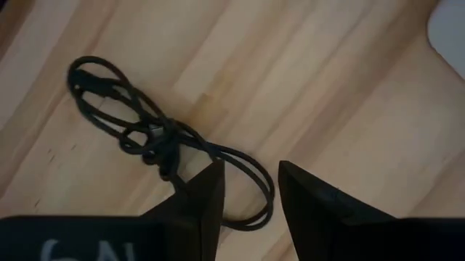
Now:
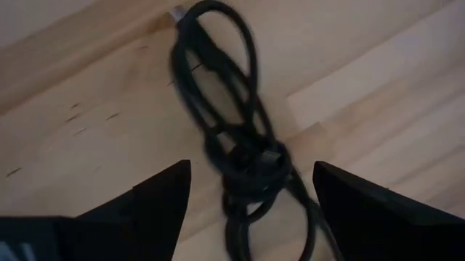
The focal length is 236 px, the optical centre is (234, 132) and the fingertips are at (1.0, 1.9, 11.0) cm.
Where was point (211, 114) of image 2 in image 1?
[119, 125]
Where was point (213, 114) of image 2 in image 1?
[121, 124]
